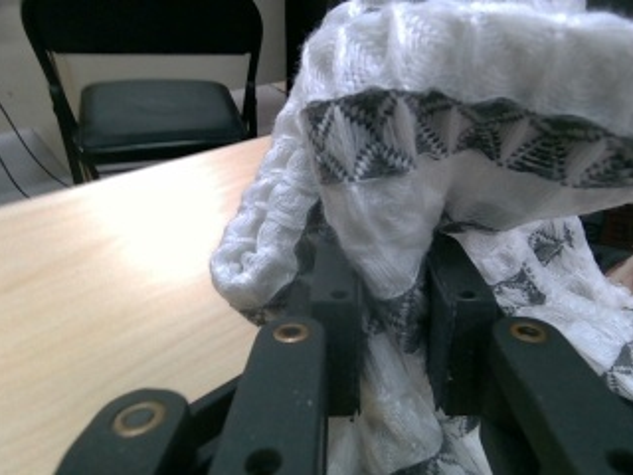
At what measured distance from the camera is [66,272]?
0.344 m

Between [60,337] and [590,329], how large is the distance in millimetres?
312

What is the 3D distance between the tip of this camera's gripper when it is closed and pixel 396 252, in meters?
0.032

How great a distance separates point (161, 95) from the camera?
3.875 feet

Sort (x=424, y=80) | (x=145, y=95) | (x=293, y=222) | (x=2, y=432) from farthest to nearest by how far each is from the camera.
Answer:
1. (x=145, y=95)
2. (x=2, y=432)
3. (x=293, y=222)
4. (x=424, y=80)

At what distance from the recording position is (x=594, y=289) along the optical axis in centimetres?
11.0

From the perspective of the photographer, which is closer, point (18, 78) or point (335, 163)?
point (335, 163)

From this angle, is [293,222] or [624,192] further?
[293,222]

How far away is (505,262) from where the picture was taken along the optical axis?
0.323 ft

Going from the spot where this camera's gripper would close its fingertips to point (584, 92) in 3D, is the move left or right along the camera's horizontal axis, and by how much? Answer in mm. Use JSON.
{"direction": "right", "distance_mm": 23}

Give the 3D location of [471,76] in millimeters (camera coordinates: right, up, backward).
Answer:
(24, 25, -65)

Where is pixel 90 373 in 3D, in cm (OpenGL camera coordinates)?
(-14.1, -8.5, -27.7)

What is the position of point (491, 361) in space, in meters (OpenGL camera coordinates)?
(0.028, -0.020, -0.067)

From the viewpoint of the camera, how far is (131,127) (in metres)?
1.034

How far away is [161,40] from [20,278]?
2.349 feet

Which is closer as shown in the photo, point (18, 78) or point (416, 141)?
point (416, 141)

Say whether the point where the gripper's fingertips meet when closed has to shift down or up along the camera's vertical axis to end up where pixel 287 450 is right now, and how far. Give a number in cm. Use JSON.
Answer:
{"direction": "down", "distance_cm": 1.7}

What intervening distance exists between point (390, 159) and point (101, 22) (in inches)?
38.18

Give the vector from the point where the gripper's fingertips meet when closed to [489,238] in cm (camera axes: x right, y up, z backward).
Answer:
(2.3, 0.7, 1.6)

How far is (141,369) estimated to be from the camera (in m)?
0.282

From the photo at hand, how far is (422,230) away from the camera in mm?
81

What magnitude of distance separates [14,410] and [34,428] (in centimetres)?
1.9

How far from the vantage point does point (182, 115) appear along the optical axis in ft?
3.635

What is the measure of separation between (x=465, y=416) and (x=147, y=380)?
0.796 ft

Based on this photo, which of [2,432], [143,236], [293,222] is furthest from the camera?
[143,236]

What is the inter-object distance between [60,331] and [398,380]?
0.944ft

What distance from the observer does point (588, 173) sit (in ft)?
0.227
